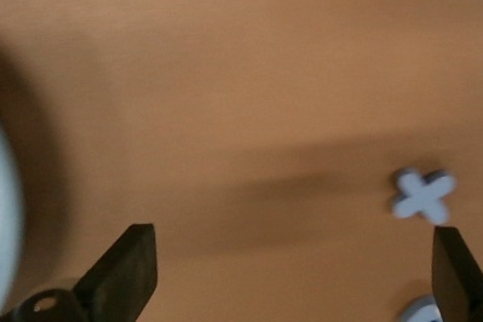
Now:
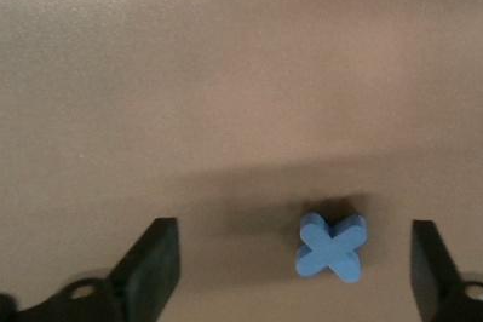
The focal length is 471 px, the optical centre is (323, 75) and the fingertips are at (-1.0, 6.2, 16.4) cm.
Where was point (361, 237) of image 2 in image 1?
[448, 186]
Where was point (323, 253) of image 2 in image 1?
[417, 198]
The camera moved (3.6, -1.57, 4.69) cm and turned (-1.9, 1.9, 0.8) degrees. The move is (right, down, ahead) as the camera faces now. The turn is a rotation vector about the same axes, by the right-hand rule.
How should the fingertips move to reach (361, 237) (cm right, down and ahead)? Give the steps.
Same point in image 1: (448, 186)
Lens distortion: small
With the camera's turn undone = (448, 186) rotated by (1.9, -1.9, -0.8) degrees = (432, 167)
Disparity in x = 432 - 361 = 71 px
Pixels from centre = 432 - 323 = 109 px
Depth = (focal length * move right - pixels from centre * move ahead) / disparity = (471 * 3.6 - 109 * 4.69) / 71 = (1695.6 - 511.21) / 71 = 1184.39 / 71 = 16.7 cm
Right of the camera = (x - centre x) * depth / focal length = (361 - 323) * 16.7 / 471 = 1.3 cm
Down from the camera = (y - centre y) * depth / focal length = (237 - 75) * 16.7 / 471 = 5.7 cm
From the fingertips = (right, down, depth) - fingertips = (1.3, 5.7, 16.7) - (-1.0, 6.2, 16.4) = (2.3, -0.5, 0.3) cm
If I closed now, would that point be between the fingertips? maybe
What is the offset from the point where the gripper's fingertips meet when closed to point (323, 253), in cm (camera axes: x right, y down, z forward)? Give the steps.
Same point in image 1: (417, 198)
Lens distortion: small
With the camera's turn undone = (417, 198) rotated by (1.9, -1.9, -0.8) degrees = (402, 180)
Disparity in x = 402 - 323 = 79 px
Pixels from centre = 402 - 323 = 79 px
Depth = (focal length * move right - pixels from centre * move ahead) / disparity = (471 * 3.6 - 79 * 4.69) / 79 = (1695.6 - 370.51) / 79 = 1325.09 / 79 = 16.8 cm
Right of the camera = (x - centre x) * depth / focal length = (323 - 323) * 16.8 / 471 = 0.0 cm
Down from the camera = (y - centre y) * depth / focal length = (253 - 75) * 16.8 / 471 = 6.3 cm
From the fingertips = (right, down, depth) - fingertips = (0.0, 6.3, 16.8) - (-1.0, 6.2, 16.4) = (1.0, 0.1, 0.4) cm
If I closed now, would that point be between the fingertips? yes
